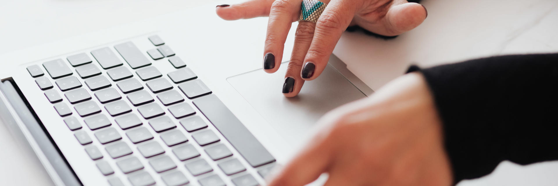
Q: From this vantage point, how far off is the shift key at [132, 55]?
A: 48.4cm
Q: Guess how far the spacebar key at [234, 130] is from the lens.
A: 42.1cm
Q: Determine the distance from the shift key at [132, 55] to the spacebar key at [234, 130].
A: 12.3cm
